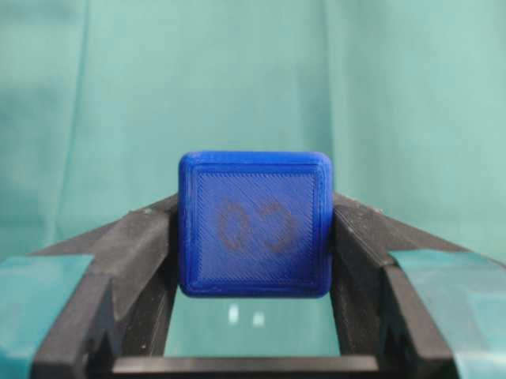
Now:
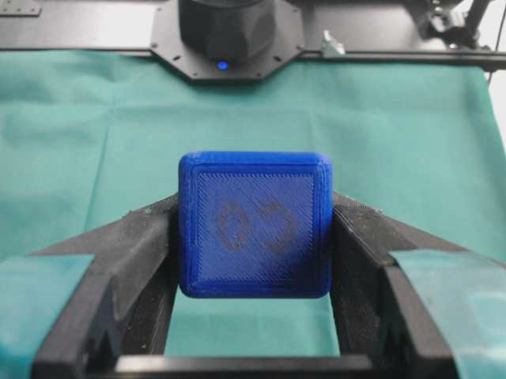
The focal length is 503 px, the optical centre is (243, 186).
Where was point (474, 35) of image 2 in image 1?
out of view
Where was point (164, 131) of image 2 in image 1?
[156, 11]
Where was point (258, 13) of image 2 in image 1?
out of view
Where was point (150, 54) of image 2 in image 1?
out of view
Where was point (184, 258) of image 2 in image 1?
moved
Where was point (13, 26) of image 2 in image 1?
out of view
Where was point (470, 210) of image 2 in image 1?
[497, 104]
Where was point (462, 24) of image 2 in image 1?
out of view
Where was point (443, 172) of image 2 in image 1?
[471, 60]
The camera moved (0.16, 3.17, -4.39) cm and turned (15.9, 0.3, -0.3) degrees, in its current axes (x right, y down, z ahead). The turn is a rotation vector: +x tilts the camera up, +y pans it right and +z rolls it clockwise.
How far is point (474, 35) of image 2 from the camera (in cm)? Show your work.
Same point in image 1: out of view, so can't triangulate
Depth by eye: about 69.9 cm
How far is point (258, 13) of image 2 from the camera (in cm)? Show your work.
Same point in image 1: out of view, so can't triangulate
Depth by eye: about 59.3 cm
